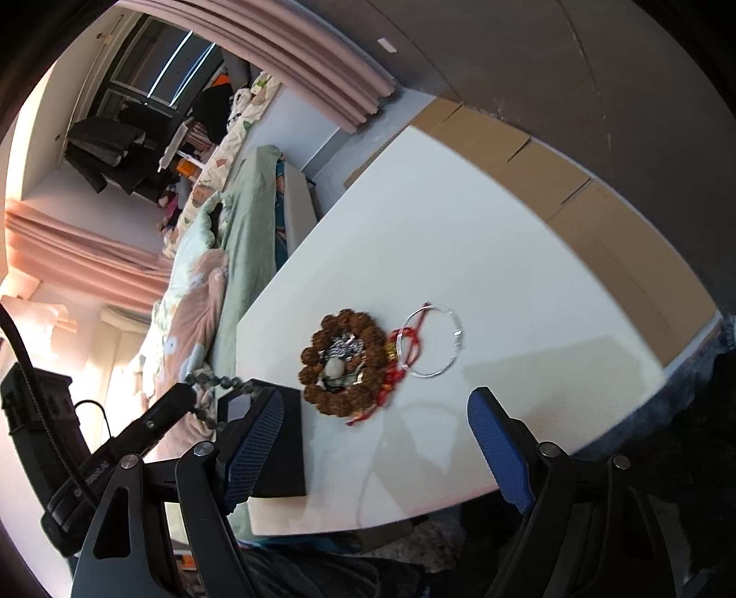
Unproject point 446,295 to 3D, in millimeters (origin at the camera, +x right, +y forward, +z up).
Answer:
(52, 193, 15)

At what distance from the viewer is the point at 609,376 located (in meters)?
0.101

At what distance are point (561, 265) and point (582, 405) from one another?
79 millimetres

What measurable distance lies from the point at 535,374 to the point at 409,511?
0.118 metres

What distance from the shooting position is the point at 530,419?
0.126 m

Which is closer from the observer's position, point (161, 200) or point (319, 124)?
point (319, 124)

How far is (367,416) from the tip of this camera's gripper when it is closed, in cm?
9.1

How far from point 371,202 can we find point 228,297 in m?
0.465

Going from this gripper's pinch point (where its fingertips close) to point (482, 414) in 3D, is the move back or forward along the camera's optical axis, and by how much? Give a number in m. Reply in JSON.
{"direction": "back", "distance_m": 0.033}

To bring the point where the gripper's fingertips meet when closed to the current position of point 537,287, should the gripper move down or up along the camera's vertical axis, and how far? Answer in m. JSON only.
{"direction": "up", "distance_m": 0.054}

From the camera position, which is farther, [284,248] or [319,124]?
[319,124]

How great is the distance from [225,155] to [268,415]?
1.823 metres

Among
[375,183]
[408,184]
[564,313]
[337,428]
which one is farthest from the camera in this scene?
[375,183]

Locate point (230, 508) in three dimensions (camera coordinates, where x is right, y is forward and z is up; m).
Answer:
(-0.039, 0.057, -0.053)

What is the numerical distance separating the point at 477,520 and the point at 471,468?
488 mm

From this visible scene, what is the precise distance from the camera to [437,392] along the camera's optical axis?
0.175 metres

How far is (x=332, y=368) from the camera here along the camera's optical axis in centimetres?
23.6

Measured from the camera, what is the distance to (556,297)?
0.135m

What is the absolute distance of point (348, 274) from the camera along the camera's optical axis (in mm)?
284

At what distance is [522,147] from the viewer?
0.650m

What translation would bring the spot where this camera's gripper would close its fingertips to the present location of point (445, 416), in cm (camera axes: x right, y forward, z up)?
(4.4, 3.6, -2.5)

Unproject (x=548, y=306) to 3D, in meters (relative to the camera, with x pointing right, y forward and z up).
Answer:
(0.099, 0.137, 0.006)

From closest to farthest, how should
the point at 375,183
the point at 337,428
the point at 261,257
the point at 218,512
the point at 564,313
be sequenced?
the point at 218,512
the point at 564,313
the point at 337,428
the point at 375,183
the point at 261,257

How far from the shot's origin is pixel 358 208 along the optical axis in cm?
31.0

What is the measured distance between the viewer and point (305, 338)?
1.002ft

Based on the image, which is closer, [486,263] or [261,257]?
[486,263]

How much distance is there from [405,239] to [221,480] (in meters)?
0.223
